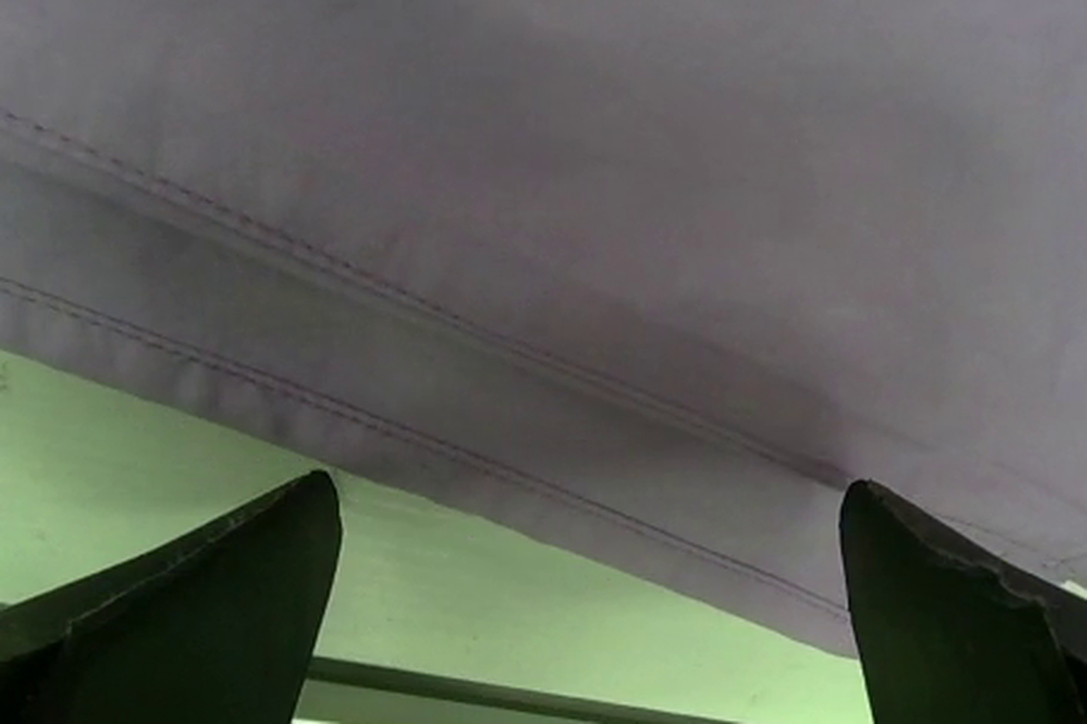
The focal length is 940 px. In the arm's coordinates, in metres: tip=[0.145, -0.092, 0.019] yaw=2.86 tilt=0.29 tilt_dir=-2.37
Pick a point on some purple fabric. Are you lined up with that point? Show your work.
Purple fabric: pixel (617, 180)
Spot straight below the gripper: (581, 464)
Offset right in the image ≈ 0.006 m
Offset up in the image ≈ 0.052 m
Image right, in the arm's axes = (cos(yaw), sin(yaw)) = (cos(2.86), sin(2.86)) = (-0.961, 0.278)
Image up, in the arm's axes = (-sin(yaw), cos(yaw)) = (-0.278, -0.961)
Move = offset right × image right + offset up × image up = 0.006 × (-0.961, 0.278) + 0.052 × (-0.278, -0.961) = (-0.020, -0.048) m
Target = tip + move = (0.145, -0.092) + (-0.020, -0.048) = (0.125, -0.140) m
Length of the move = √((-0.020)² + (-0.048)²) = 0.052 m
Lined up (within 0.02 m)? 0.052 ≥ 0.02, so no
